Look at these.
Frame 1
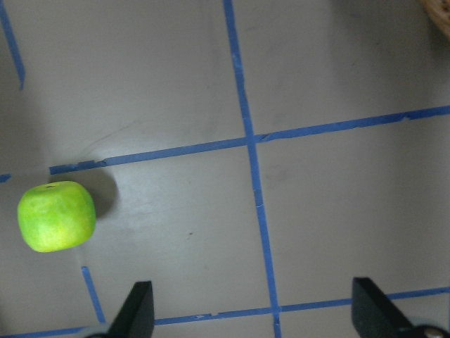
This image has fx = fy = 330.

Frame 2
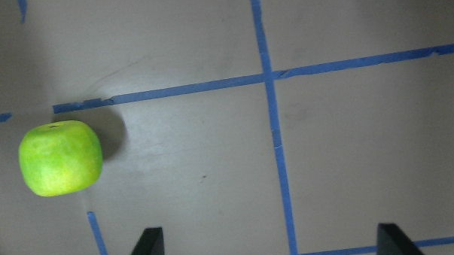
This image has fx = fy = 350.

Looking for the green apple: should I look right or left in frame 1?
left
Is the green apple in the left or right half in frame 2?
left
